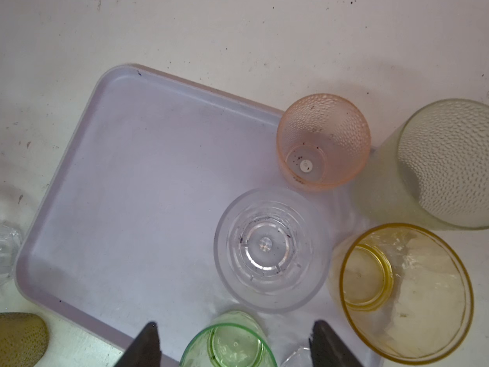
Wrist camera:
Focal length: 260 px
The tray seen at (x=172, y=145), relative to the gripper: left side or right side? left
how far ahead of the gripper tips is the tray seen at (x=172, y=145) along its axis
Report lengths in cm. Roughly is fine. 23
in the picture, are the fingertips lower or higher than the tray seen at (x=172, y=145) lower
